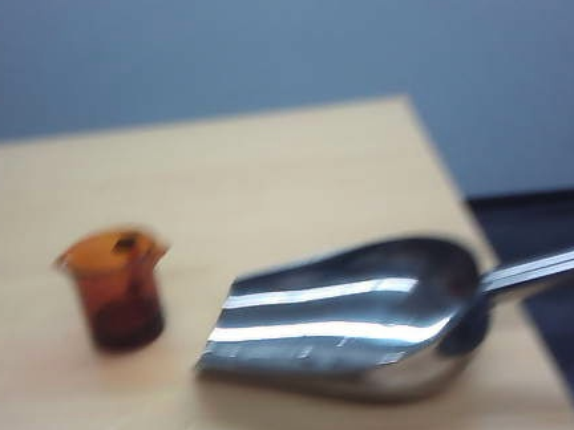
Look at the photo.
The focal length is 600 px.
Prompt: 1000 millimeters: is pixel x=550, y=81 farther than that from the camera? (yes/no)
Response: yes

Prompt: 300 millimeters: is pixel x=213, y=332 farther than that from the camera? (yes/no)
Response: yes

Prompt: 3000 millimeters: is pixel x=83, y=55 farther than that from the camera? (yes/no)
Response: no

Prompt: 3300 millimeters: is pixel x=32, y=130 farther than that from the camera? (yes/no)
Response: no

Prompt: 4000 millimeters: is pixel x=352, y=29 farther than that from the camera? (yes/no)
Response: no

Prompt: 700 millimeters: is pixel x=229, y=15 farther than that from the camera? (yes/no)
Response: yes

